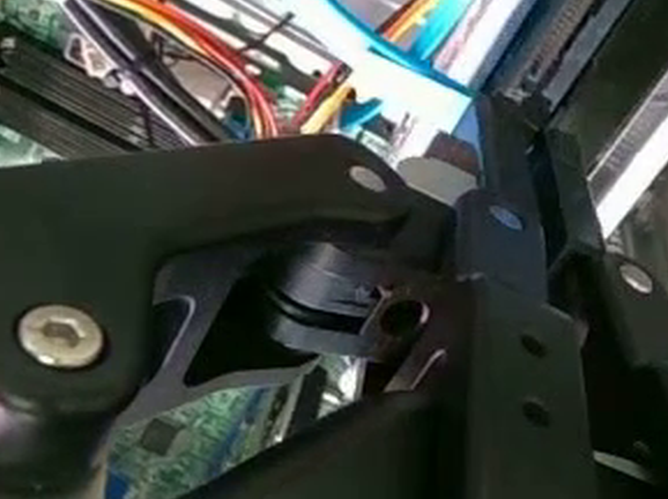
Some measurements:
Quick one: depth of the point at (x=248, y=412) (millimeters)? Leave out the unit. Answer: 405
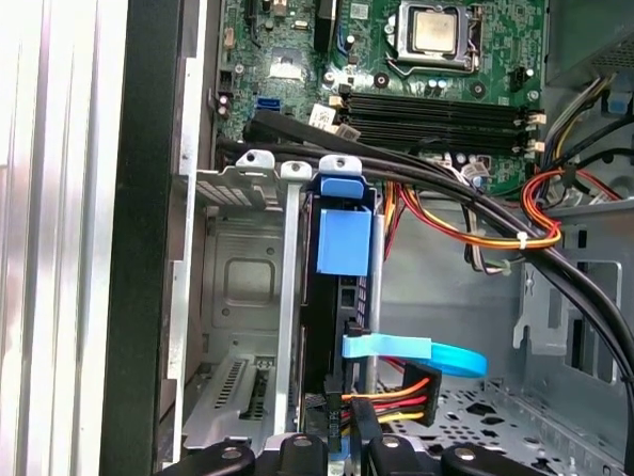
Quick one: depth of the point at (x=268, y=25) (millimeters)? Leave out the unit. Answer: 310
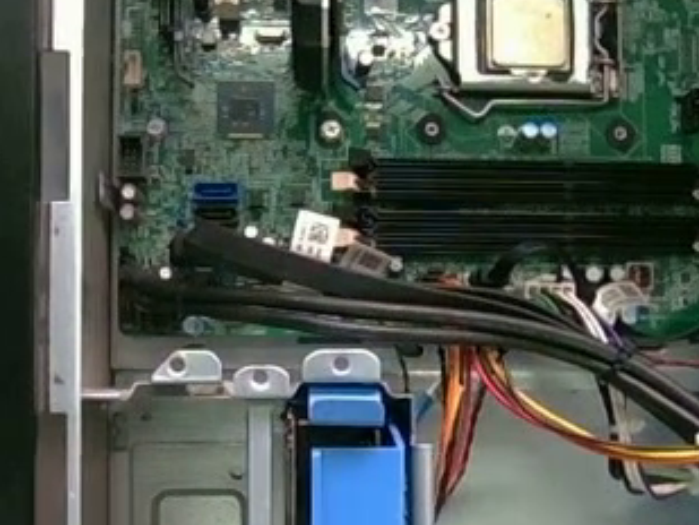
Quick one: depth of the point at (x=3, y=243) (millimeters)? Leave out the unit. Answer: 181
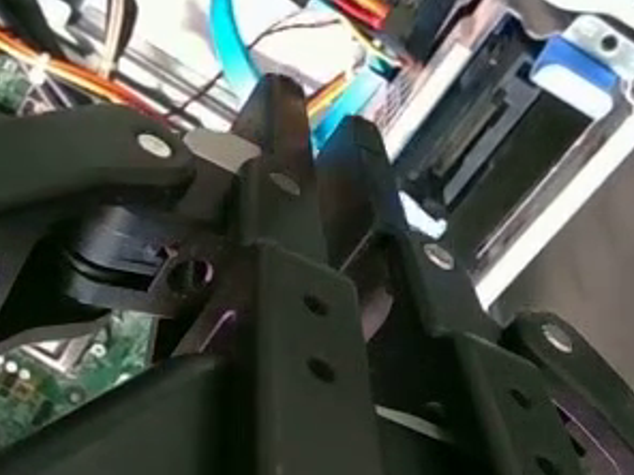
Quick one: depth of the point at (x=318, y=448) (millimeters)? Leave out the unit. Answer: 74
